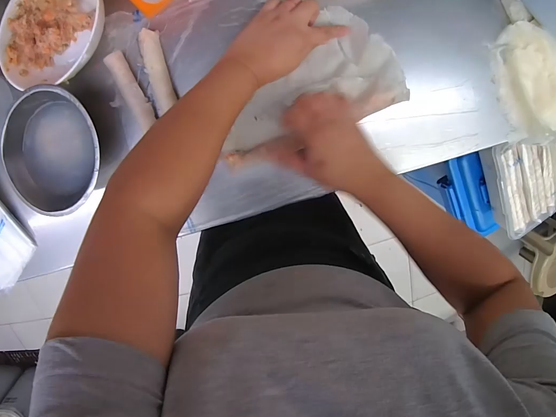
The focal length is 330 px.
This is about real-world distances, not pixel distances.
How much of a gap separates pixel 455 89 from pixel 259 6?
0.996ft

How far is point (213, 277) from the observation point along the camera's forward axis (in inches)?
16.57

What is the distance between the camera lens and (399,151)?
1.405 feet

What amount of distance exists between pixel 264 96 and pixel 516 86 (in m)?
0.396

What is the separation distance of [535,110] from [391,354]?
1.528ft

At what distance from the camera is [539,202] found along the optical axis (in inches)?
24.67

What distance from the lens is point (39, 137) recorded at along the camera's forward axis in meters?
0.355

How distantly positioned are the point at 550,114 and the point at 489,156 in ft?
0.719

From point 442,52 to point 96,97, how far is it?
0.488 metres

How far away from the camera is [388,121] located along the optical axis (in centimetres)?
41.2

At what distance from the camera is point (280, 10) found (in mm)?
332

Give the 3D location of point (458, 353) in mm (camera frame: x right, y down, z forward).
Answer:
(123, 101, 183)

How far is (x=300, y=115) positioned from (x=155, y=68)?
18.7 cm

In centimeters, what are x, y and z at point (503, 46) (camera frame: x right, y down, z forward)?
(35.4, -25.1, 37.6)

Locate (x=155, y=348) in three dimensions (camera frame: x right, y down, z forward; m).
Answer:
(-0.077, 0.089, 0.183)

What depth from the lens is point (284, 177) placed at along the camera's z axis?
0.446 meters

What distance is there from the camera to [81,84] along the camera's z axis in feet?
1.166

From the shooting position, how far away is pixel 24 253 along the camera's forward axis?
43.6cm
